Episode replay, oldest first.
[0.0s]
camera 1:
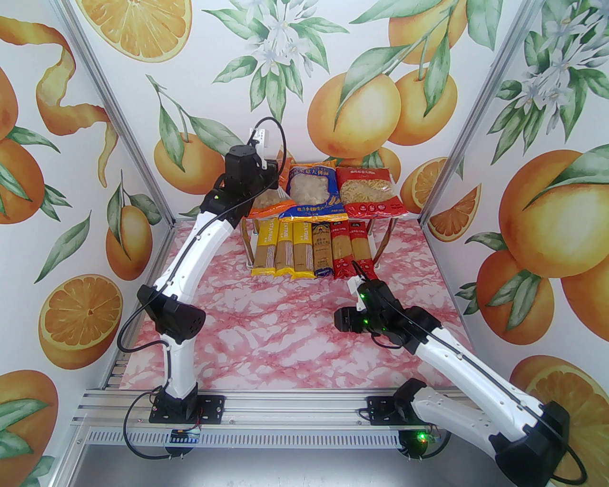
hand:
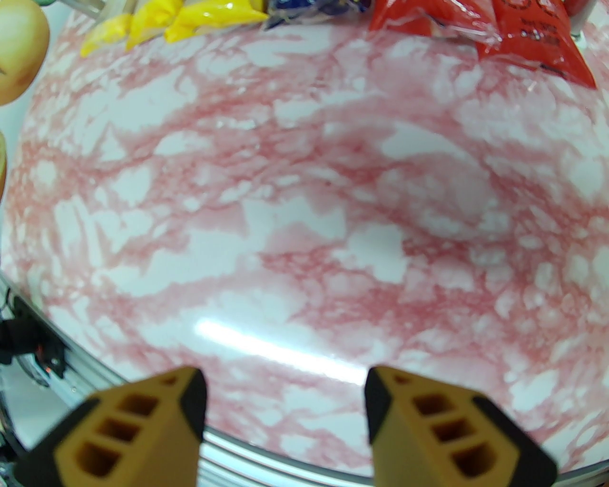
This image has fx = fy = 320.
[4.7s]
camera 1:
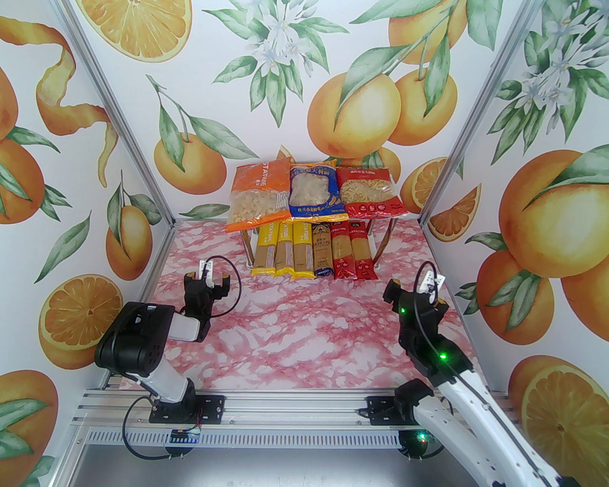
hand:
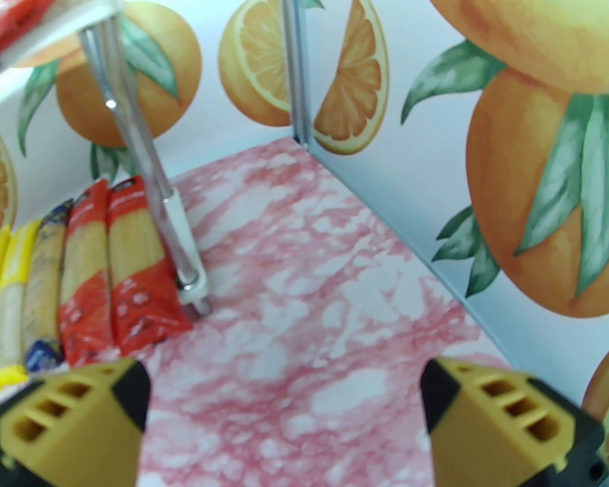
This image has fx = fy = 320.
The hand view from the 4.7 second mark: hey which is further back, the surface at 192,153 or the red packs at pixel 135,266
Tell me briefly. The surface at 192,153 is deeper.
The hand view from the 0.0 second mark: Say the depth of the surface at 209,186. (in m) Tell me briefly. The depth is 0.269m.
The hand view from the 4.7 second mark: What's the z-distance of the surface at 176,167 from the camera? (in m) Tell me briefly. Approximately 0.586m.
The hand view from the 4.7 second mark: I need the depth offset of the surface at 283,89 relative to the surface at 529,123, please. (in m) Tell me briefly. Approximately 0.374m.
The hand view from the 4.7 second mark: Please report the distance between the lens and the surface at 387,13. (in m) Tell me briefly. 0.314m.
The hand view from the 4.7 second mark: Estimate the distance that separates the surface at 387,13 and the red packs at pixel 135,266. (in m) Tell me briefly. Just about 0.421m.
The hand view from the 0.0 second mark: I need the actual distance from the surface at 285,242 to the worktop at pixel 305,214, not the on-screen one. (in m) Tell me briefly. ~0.026m
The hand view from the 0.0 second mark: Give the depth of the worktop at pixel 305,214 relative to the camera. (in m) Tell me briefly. The depth is 0.240m.
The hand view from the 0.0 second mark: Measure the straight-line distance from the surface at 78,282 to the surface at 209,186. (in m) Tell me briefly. Approximately 0.226m.
